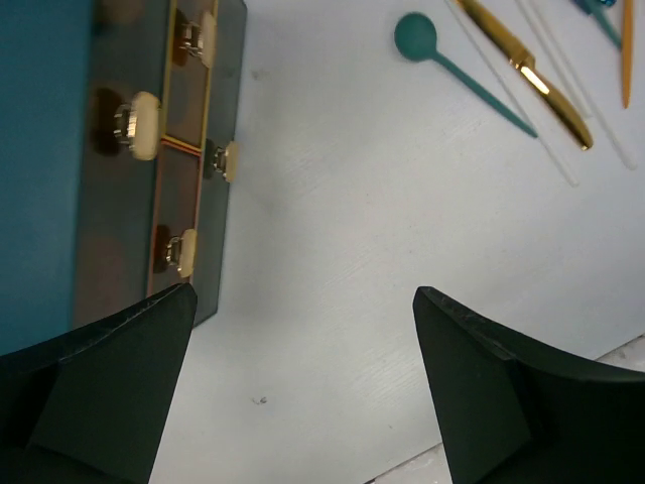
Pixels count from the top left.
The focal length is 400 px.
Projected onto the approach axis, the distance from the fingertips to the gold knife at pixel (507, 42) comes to 326 millimeters.
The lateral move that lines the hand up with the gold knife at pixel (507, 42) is 192 millimeters right.
